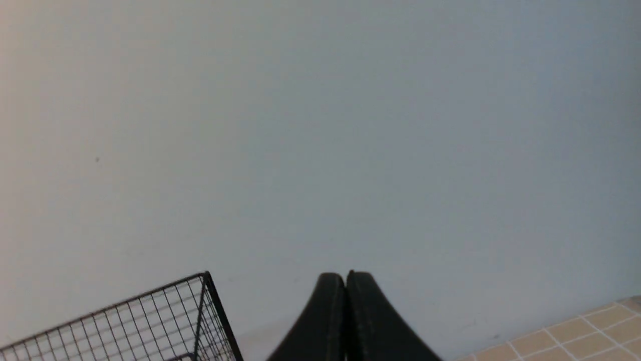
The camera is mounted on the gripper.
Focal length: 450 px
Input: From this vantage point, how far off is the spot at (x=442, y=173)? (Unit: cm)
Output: 58.3 cm
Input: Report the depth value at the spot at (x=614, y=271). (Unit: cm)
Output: 59.5 cm
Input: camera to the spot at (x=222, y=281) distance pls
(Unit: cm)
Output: 60.1 cm
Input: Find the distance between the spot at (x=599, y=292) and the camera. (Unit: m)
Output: 0.599 m
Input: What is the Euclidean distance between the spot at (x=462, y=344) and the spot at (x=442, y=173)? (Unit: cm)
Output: 23.4 cm
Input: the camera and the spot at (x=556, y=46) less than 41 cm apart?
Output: no
